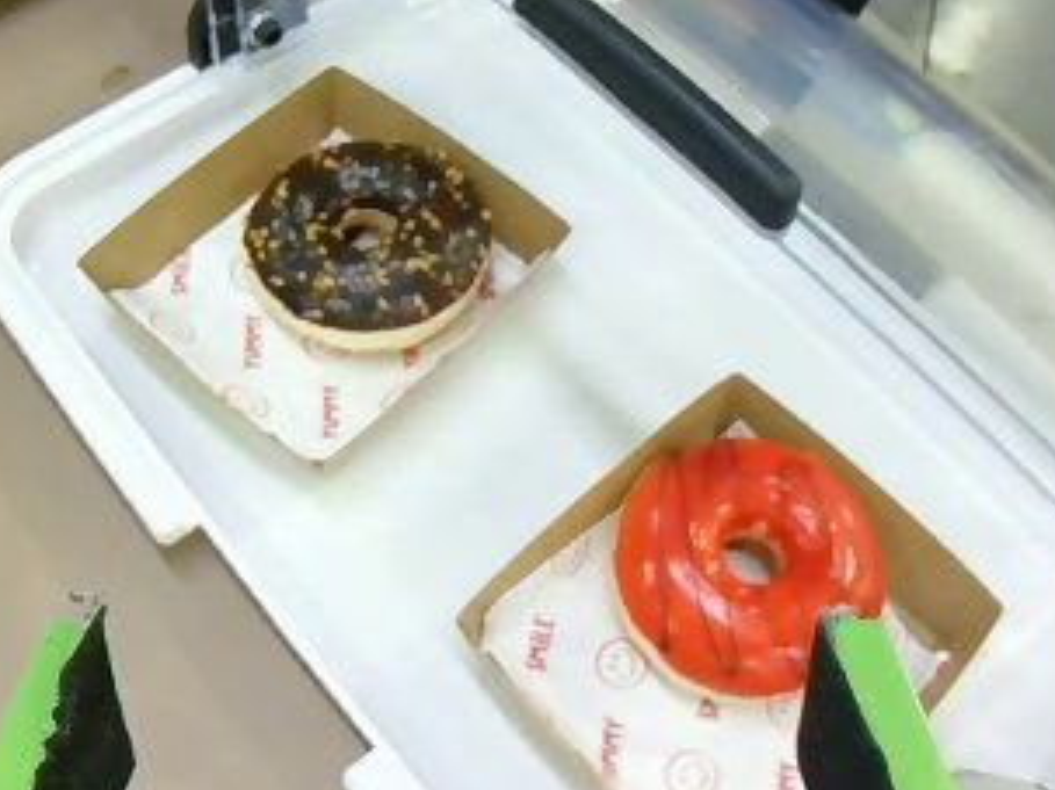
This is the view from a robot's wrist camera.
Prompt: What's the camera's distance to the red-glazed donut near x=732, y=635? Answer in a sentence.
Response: The distance between the lens and the red-glazed donut near x=732, y=635 is 15.2 in.

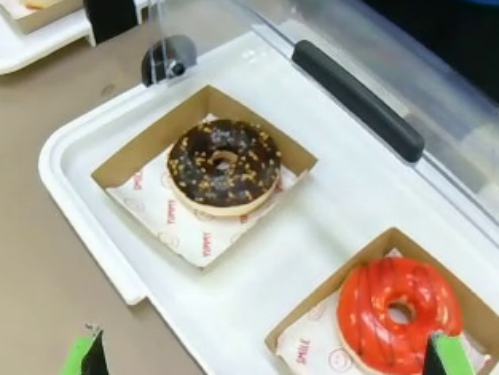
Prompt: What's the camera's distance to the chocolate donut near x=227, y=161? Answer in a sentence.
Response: The distance between the lens and the chocolate donut near x=227, y=161 is 18.9 in.

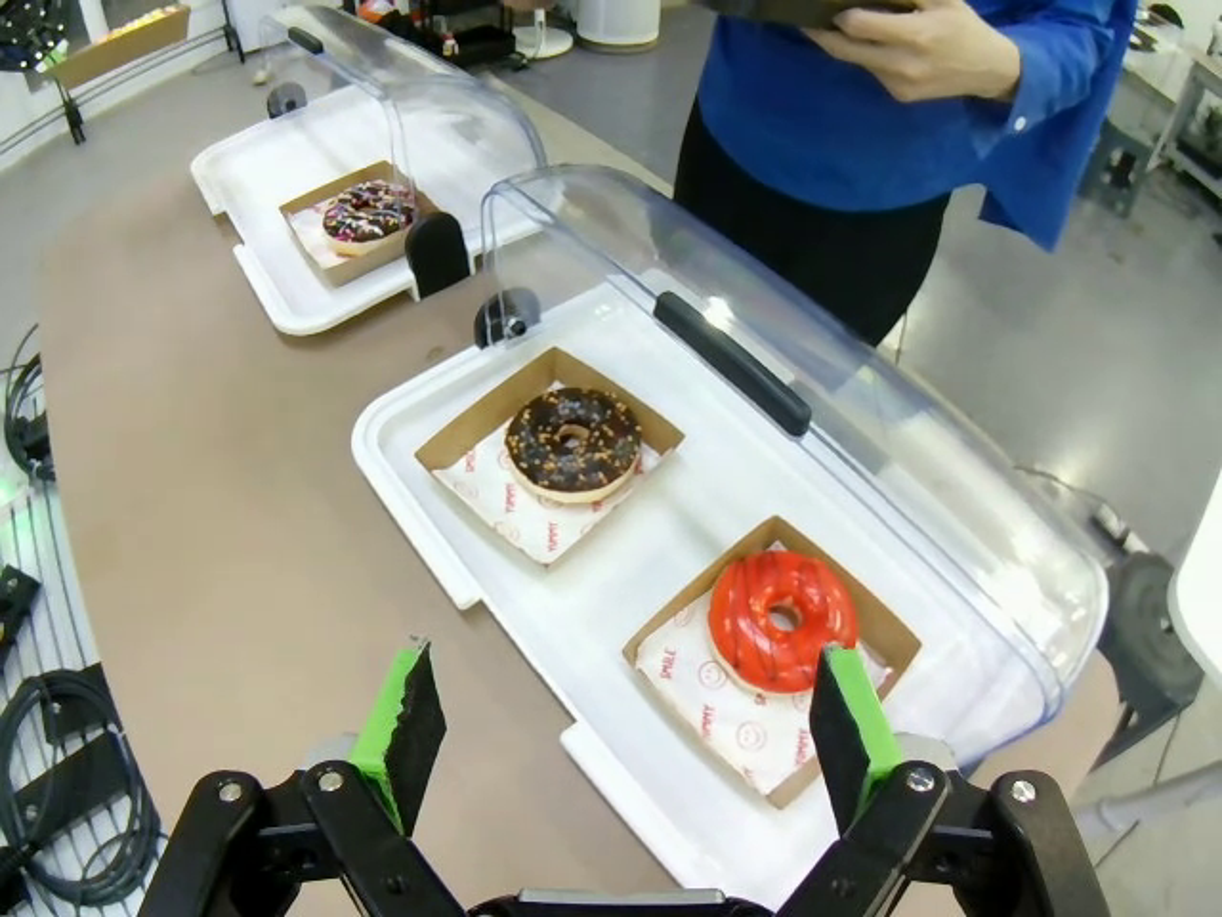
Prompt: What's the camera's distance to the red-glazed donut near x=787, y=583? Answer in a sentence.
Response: The distance between the lens and the red-glazed donut near x=787, y=583 is 16.1 in.

